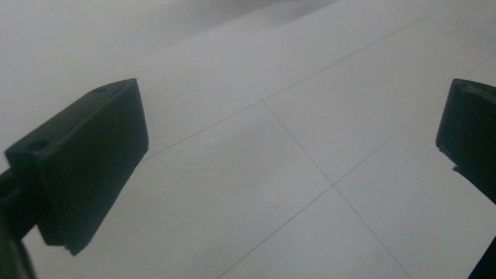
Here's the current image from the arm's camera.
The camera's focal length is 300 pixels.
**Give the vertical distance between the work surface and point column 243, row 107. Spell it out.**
Zero millimetres.

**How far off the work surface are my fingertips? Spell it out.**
One hundred twenty-one millimetres.

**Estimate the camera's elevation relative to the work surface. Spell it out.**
Two hundred six millimetres.

